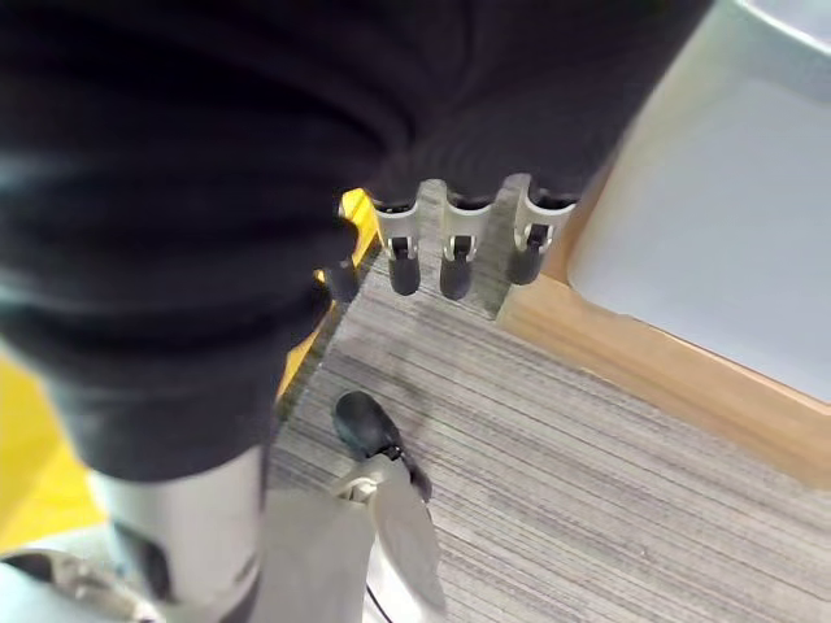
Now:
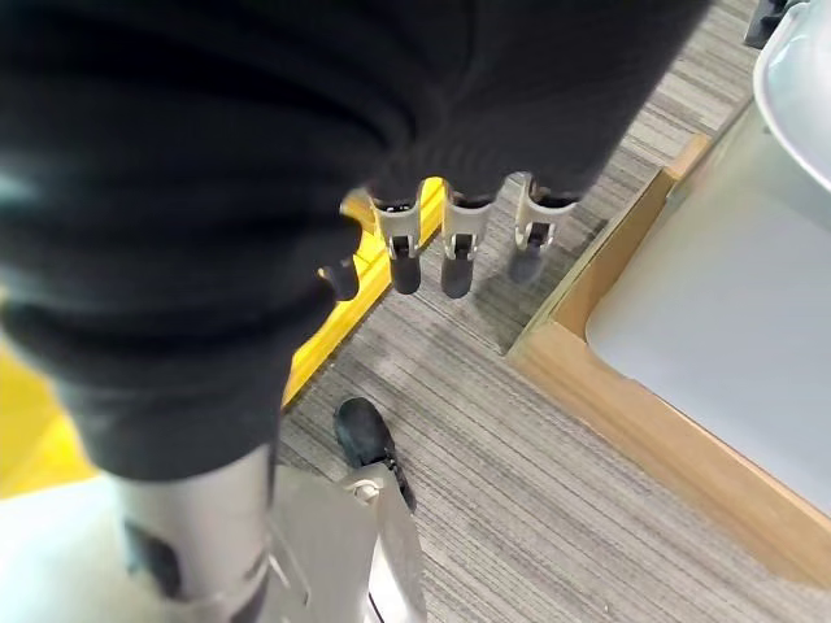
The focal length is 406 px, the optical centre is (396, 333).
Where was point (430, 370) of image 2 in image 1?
[421, 349]
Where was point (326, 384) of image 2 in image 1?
[318, 384]
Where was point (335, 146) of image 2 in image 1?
on the gripper
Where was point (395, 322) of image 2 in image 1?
[378, 309]
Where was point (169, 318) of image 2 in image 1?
on the gripper
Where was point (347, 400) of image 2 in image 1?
[342, 396]
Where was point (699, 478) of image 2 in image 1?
[714, 404]
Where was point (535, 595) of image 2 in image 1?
[569, 553]
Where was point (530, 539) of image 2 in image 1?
[554, 499]
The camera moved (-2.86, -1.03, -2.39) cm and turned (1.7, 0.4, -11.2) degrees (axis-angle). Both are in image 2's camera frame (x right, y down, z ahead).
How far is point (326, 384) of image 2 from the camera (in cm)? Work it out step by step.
In image 1: (318, 384)
Lens distortion: small
Corrected for the turn = (318, 384) rotated by (-1.7, -0.4, 11.2) degrees = (305, 380)
Parallax in x = 305 - 326 = -21 px
Pixels from centre = 305 - 396 = -91 px
Depth = (focal length * move right - pixels from centre * move ahead) / parallax = (406 * (-2.86) - (-91) * (-2.39)) / (-21) = (-1161.16 - 217.49) / (-21) = -1378.65 / (-21) = 65.7 cm
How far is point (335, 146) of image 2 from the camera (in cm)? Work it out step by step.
In image 1: it moves with the camera, so can't triangulate
Estimated depth ≈ 6.3 cm
